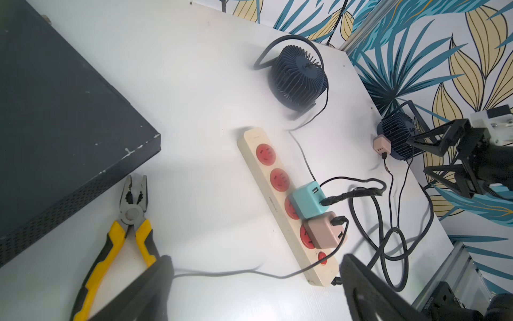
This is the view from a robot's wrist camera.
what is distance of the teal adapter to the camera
Maybe 24.9 centimetres.
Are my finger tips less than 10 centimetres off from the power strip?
no
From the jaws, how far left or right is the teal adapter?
It comes to 7.2 centimetres to the right.
